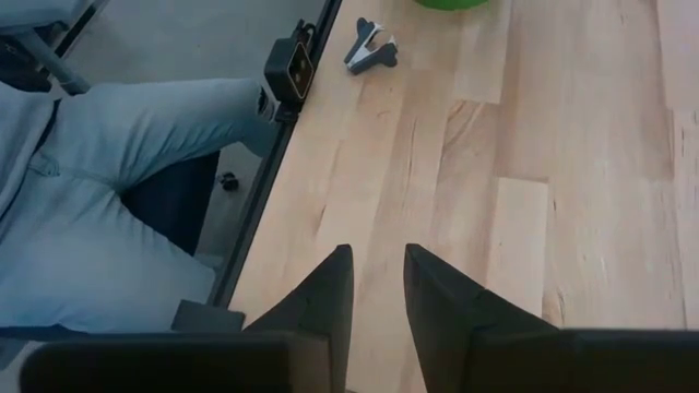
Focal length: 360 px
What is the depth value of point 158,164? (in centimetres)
71.6
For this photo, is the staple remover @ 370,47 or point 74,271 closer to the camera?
staple remover @ 370,47
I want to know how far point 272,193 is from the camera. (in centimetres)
34.0
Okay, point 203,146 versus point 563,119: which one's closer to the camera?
point 563,119
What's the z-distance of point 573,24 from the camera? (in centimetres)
36.8
